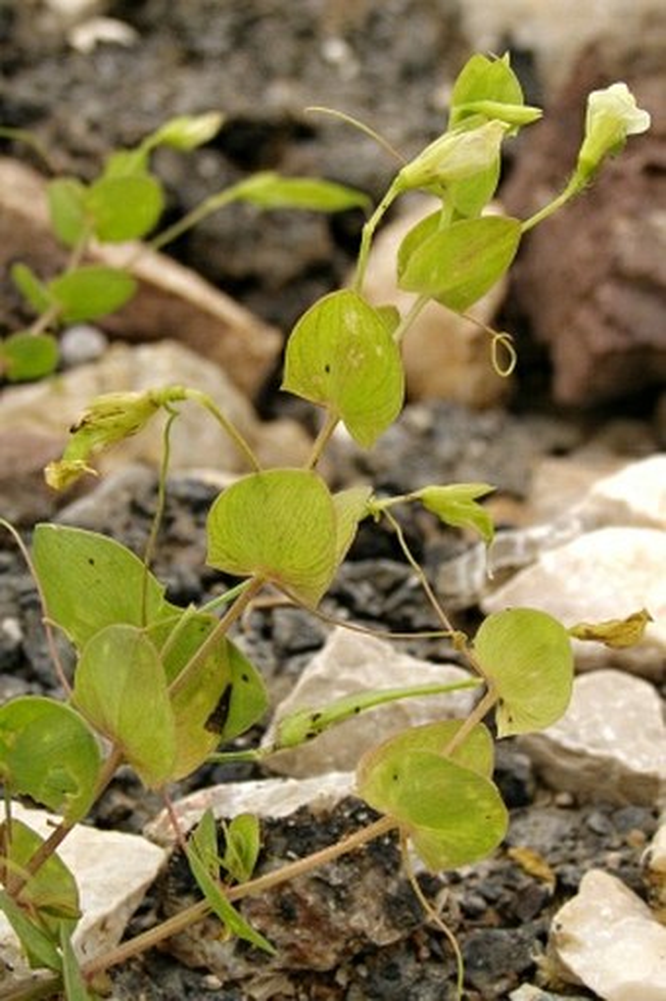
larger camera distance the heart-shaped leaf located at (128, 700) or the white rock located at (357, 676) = The white rock.
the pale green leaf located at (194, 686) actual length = 27 mm.
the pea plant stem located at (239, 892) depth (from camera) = 500 mm.
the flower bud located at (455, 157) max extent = 20 mm.
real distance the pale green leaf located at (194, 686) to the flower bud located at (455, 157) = 103 mm.
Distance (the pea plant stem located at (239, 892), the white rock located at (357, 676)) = 129 mm.
